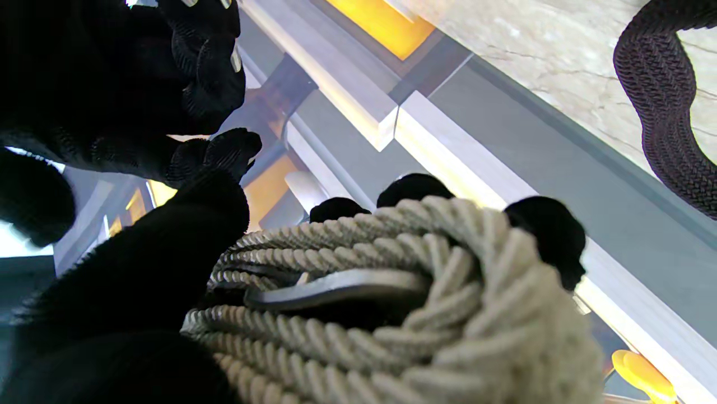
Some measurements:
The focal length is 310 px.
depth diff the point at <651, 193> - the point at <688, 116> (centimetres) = 12.2
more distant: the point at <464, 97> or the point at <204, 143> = point at <464, 97>
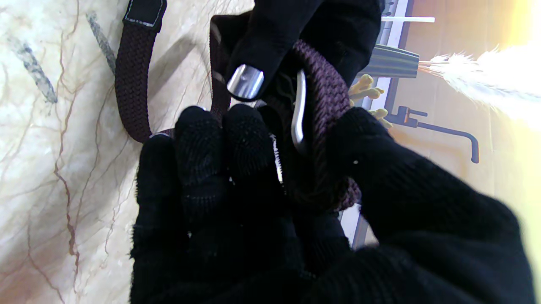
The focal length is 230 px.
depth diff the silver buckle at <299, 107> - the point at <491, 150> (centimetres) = -30.4
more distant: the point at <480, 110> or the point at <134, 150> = point at <480, 110>
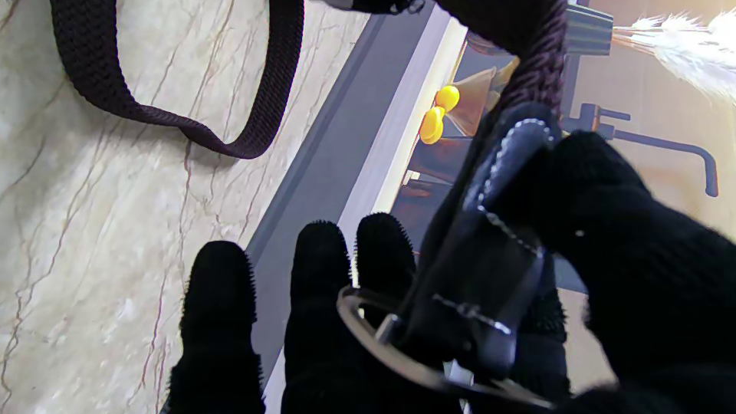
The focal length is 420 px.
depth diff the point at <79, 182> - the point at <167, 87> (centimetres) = -4.3
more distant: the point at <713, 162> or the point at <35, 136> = point at <713, 162>
